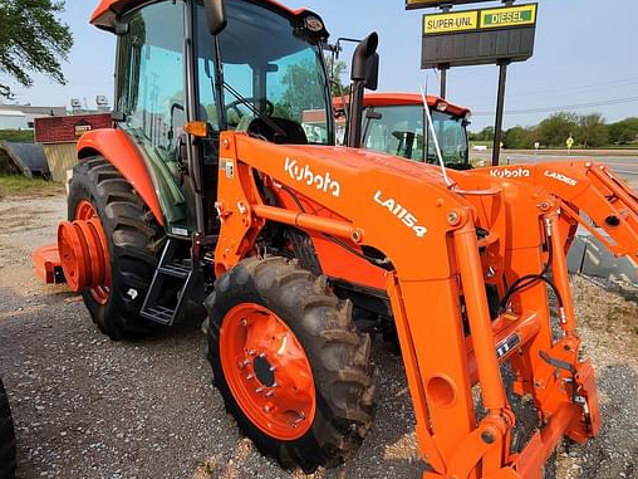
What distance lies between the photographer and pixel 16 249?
298 inches

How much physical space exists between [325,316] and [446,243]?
2.08ft

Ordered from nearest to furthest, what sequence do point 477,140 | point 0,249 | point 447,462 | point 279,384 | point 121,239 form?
1. point 447,462
2. point 279,384
3. point 121,239
4. point 0,249
5. point 477,140

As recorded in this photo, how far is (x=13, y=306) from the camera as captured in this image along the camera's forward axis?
193 inches

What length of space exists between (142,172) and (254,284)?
1.74 meters

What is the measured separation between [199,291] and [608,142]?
275ft

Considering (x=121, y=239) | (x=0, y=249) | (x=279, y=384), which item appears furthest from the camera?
(x=0, y=249)

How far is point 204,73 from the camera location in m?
3.25

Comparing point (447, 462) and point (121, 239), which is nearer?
point (447, 462)

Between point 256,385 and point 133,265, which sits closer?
point 256,385

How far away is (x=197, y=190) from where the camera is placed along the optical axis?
323 cm

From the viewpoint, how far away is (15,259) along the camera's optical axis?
6.94m

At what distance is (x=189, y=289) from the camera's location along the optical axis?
11.0ft

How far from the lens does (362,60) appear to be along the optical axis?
11.6 feet

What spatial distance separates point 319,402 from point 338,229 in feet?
2.73

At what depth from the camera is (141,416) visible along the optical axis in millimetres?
2965

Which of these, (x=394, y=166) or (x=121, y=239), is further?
(x=121, y=239)

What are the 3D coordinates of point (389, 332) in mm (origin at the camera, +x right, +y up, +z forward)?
(539, -708, 3569)

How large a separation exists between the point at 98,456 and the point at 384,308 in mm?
1794

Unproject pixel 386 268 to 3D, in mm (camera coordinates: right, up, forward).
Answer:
(362, -159, 2558)

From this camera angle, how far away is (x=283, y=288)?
227cm

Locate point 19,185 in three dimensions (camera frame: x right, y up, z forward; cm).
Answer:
(-922, 162, 1526)

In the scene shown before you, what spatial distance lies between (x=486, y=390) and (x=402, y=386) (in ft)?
4.89
